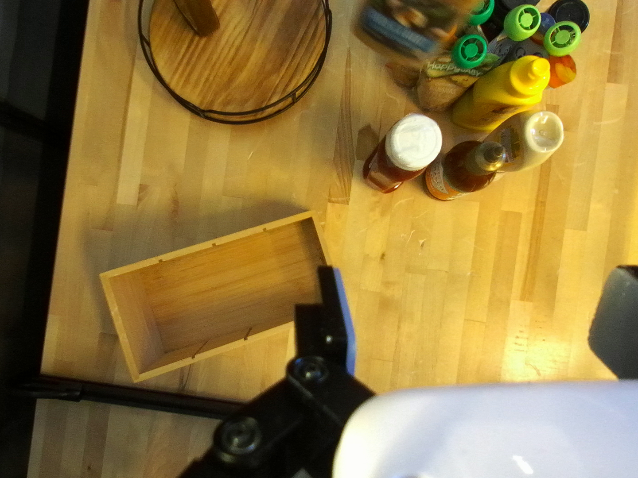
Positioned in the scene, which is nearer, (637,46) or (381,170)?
(381,170)

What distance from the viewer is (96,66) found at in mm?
608

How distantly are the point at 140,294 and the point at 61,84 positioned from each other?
465mm

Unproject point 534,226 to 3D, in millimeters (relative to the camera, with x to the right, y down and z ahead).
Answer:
(279, -16, 634)

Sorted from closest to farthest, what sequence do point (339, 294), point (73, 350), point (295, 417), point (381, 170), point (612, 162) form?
point (295, 417) → point (339, 294) → point (381, 170) → point (73, 350) → point (612, 162)

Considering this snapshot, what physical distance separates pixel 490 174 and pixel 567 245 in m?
0.218

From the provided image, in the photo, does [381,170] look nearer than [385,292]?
Yes

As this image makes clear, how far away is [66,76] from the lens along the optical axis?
30.89 inches

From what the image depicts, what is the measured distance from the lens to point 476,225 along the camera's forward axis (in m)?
0.630

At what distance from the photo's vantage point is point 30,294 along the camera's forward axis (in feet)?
2.548

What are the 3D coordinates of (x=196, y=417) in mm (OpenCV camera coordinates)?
(-163, 238, 602)

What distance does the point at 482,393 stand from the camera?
8.1 cm

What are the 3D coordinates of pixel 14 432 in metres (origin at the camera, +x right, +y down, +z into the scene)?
(-0.533, 0.340, 0.766)

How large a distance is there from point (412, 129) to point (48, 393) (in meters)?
0.535

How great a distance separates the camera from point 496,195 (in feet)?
2.074

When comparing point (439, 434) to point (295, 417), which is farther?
point (295, 417)

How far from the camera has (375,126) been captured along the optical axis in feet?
2.054

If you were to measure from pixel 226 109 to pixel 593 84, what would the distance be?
0.479 metres

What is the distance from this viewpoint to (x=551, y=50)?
498 mm

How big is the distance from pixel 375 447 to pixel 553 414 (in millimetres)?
30

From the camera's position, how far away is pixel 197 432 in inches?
23.69

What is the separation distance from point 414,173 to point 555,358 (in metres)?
0.330

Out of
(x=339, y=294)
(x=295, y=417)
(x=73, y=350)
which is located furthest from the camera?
(x=73, y=350)
